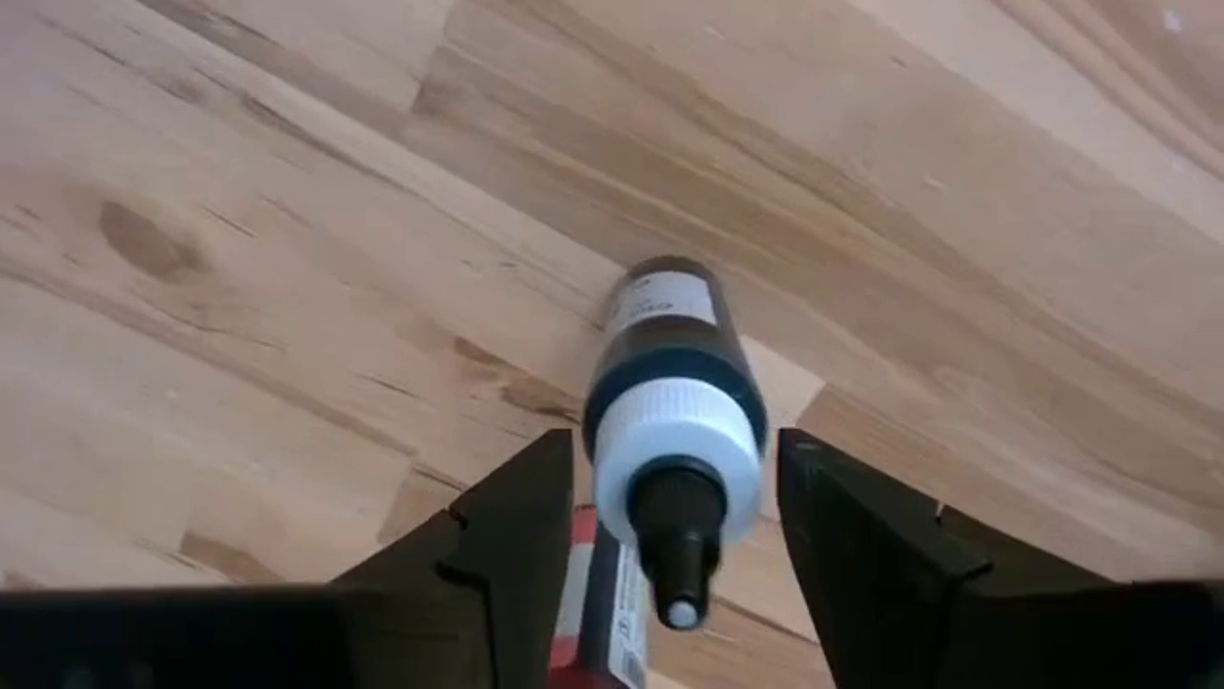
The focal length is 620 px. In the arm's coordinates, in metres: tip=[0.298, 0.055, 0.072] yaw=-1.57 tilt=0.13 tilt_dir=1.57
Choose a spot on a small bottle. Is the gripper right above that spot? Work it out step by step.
Small bottle: at (674, 418)
Spot straight below the gripper: (683, 452)
Gap right in the image: about -0.002 m
Gap up in the image: about 0.013 m
Image right, in the arm's axes = (cos(yaw), sin(yaw)) = (cos(-1.57), sin(-1.57)) = (0.001, -1.000)
Image up, in the arm's axes = (-sin(yaw), cos(yaw)) = (1.000, 0.001)
Move = gap right * image right + gap up * image up = -0.002 * (0.001, -1.000) + 0.013 * (1.000, 0.001) = (0.013, 0.002) m
New position = tip + move = (0.298, 0.055) + (0.013, 0.002) = (0.311, 0.057) m
Length of the move = sqrt(0.013^2 + 0.002^2) = 0.013 m
Lined up (within 0.02 m)? 0.013 < 0.02, so yes
